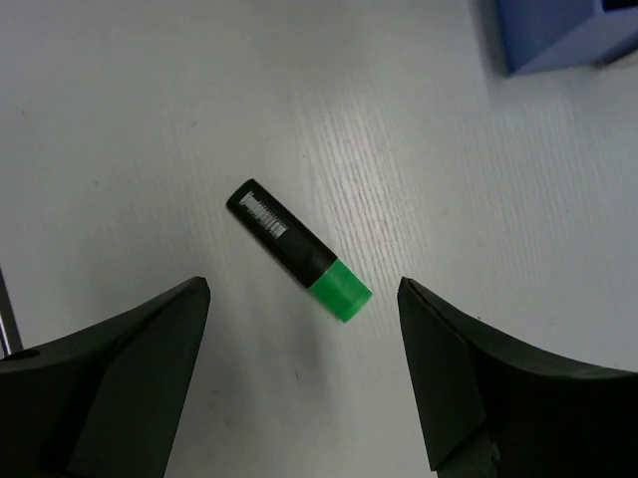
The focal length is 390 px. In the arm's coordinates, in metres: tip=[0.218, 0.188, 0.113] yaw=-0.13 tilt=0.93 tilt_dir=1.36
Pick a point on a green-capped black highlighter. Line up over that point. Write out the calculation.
Green-capped black highlighter: pixel (315, 266)
Spot straight below the gripper: (292, 277)
Error right in the image ≈ 0.014 m
Error up in the image ≈ 0.007 m
Image right, in the arm's axes = (cos(yaw), sin(yaw)) = (cos(-0.13), sin(-0.13)) = (0.992, -0.130)
Image up, in the arm's axes = (-sin(yaw), cos(yaw)) = (0.130, 0.992)
Move = error right × image right + error up × image up = 0.014 × (0.992, -0.130) + 0.007 × (0.130, 0.992) = (0.015, 0.005) m
New position = tip + move = (0.218, 0.188) + (0.015, 0.005) = (0.233, 0.193) m
Length of the move = √(0.015² + 0.005²) = 0.016 m
Lined up already (within 0.02 m)? 0.016 < 0.02, so yes
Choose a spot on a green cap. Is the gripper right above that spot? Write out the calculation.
Green cap: pixel (337, 289)
Spot straight below the gripper: (292, 277)
Error right in the image ≈ 0.027 m
Error up in the image ≈ -0.007 m
Image right, in the arm's axes = (cos(yaw), sin(yaw)) = (cos(-0.13), sin(-0.13)) = (0.992, -0.130)
Image up, in the arm's axes = (-sin(yaw), cos(yaw)) = (0.130, 0.992)
Move = error right × image right + error up × image up = 0.027 × (0.992, -0.130) + (-0.007) × (0.130, 0.992) = (0.026, -0.010) m
New position = tip + move = (0.218, 0.188) + (0.026, -0.010) = (0.244, 0.178) m
Length of the move = √(0.026² + (-0.010)²) = 0.028 m
Lined up (within 0.02 m)? 0.028 ≥ 0.02, so no
